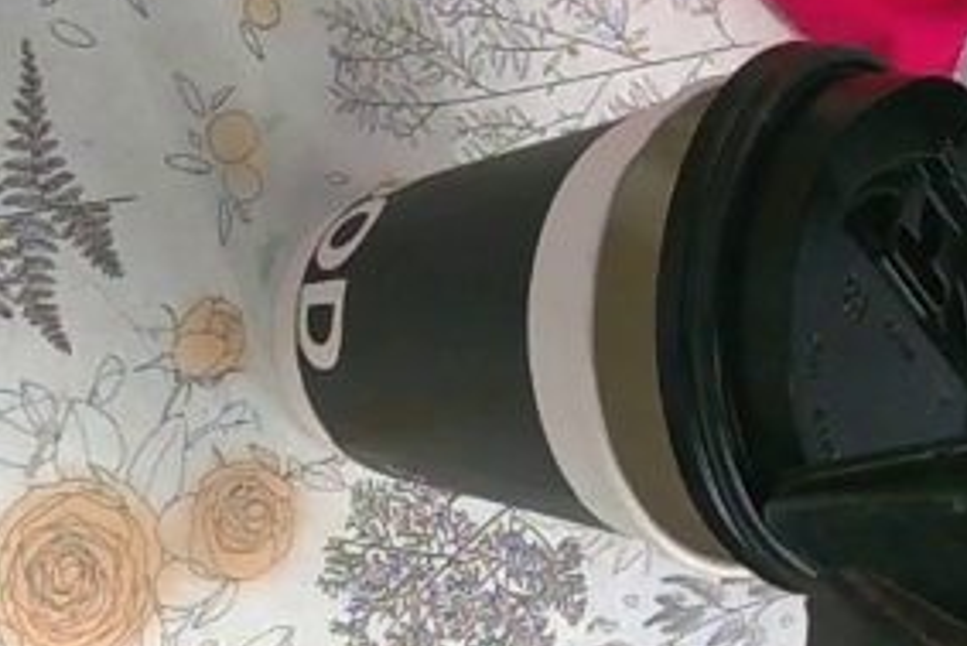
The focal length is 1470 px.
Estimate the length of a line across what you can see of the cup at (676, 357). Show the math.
Physical span ≈ 7.9 cm
Edges: (593, 128), (755, 571)
Span in pixels = √((755 − 593)² + (571 − 128)²) = 472 px
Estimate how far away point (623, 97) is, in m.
0.39
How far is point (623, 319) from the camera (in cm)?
22.5
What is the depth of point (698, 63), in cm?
41.4
